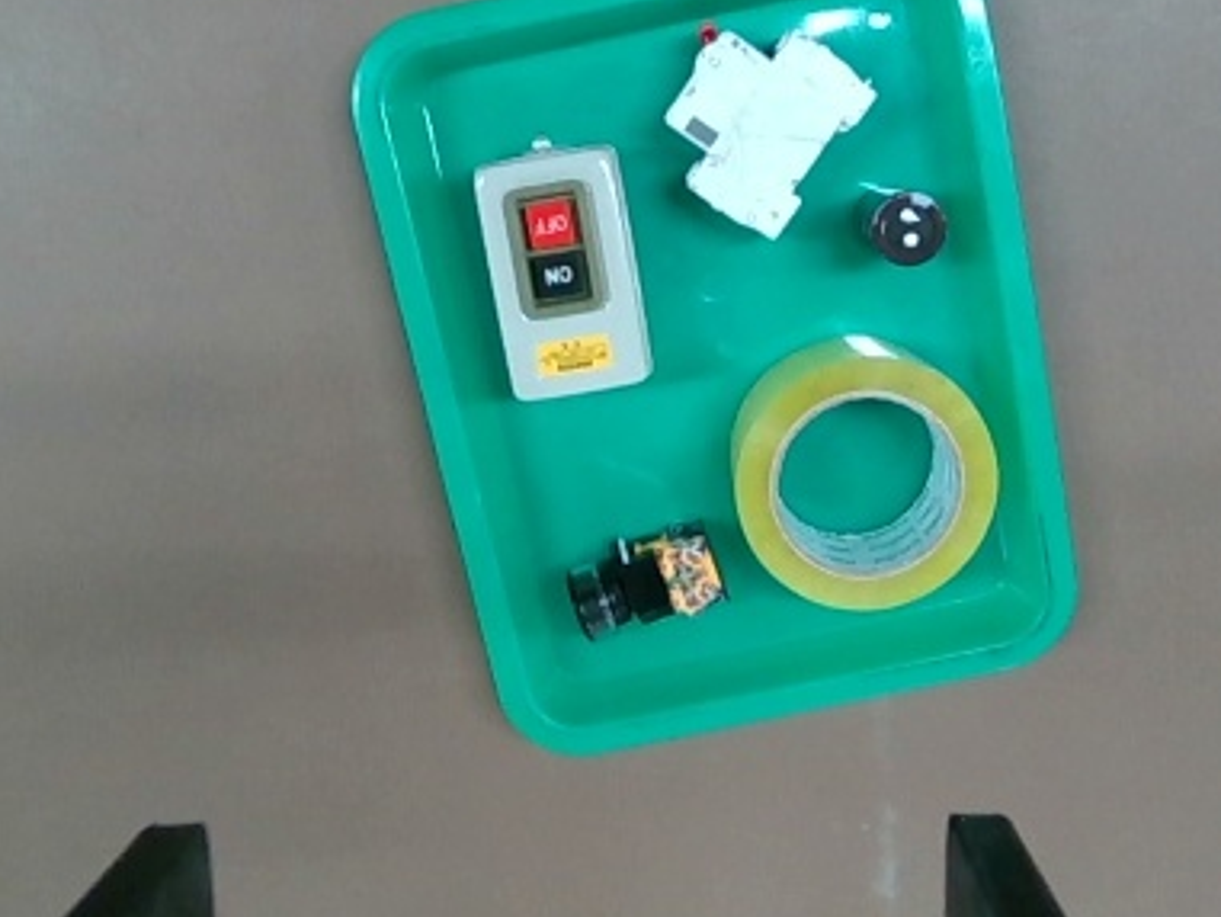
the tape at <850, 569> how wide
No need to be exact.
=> 4 inches.
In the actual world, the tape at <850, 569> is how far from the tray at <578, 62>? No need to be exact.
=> 10 inches.
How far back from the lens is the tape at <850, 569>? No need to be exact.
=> 21 inches.
